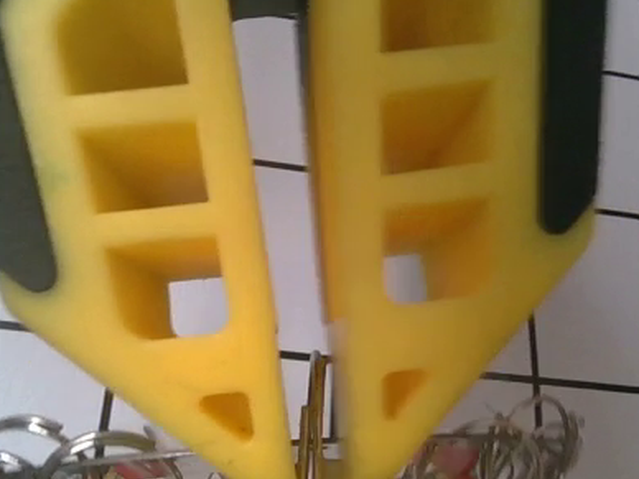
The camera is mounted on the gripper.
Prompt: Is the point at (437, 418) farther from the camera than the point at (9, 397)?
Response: nope

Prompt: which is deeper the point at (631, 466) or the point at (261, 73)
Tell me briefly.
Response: The point at (261, 73).

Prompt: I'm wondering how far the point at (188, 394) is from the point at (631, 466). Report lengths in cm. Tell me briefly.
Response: About 30.9 cm, straight-line.

